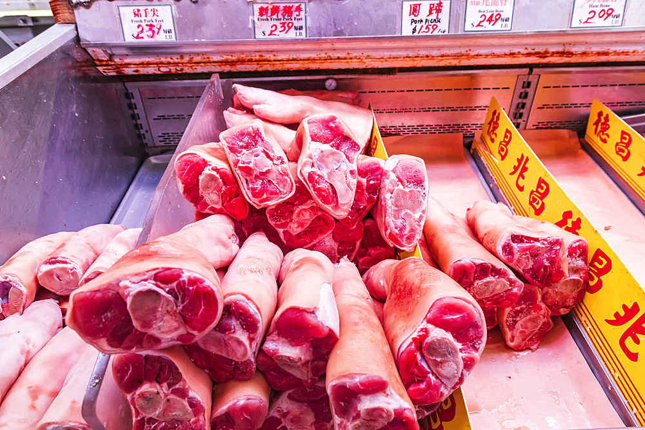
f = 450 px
<question>Work out how far the spot at (229, 35) is from the camera's viewpoint. Tell me briefly.</question>
<answer>About 681 mm.</answer>
<question>Work out how far the cut end of pork trotter near (402, 201) is from the camera's viewpoint. Tell me briefly.</question>
<answer>I'd estimate 571 mm.</answer>
<question>Find the real distance, not the image one, between the raw pig foot near (149, 309) and the cut end of pork trotter near (402, 201). Tell me briefly.</question>
<answer>I get 330 mm.</answer>
